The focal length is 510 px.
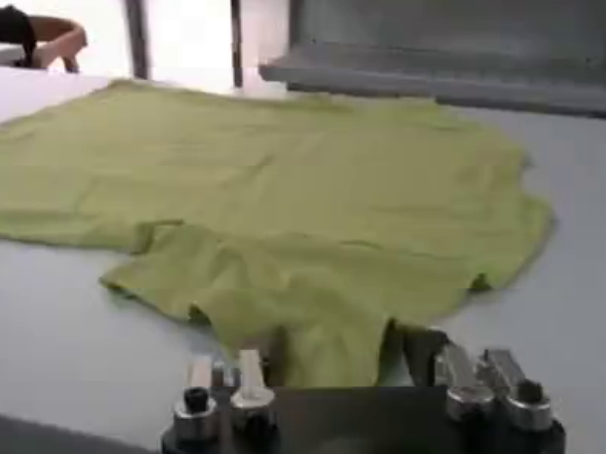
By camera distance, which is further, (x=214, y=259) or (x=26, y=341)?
(x=214, y=259)

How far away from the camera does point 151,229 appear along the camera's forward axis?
30.3 cm

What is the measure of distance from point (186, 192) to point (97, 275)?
4.15 inches

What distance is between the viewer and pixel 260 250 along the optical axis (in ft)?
0.927

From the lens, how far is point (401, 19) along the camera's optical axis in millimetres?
1478

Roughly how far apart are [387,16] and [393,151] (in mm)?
1189

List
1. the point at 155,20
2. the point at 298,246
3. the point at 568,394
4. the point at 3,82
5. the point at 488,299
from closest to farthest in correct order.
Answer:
the point at 568,394
the point at 488,299
the point at 298,246
the point at 3,82
the point at 155,20

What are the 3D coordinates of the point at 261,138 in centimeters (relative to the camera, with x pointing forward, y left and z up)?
(46.5, 3.7, 7.9)

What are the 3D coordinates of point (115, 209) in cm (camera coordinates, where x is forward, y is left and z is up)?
(33.1, 11.9, 1.1)

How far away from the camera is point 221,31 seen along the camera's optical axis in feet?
6.151

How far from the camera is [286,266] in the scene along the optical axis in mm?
273

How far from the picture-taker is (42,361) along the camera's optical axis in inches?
8.29

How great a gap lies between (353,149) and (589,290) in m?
0.239

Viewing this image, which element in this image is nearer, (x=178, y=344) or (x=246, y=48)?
(x=178, y=344)

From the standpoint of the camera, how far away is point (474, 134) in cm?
48.8

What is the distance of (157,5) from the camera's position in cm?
191.2

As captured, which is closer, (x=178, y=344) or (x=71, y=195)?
(x=178, y=344)

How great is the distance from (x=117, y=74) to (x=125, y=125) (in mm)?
1792

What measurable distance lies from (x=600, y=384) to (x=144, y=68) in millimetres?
2095

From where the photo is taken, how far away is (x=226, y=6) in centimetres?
182.7

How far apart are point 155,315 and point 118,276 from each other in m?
0.035

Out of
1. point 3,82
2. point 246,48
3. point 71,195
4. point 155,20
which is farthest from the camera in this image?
point 155,20

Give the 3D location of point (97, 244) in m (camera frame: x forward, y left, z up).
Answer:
(0.294, 0.116, -0.010)
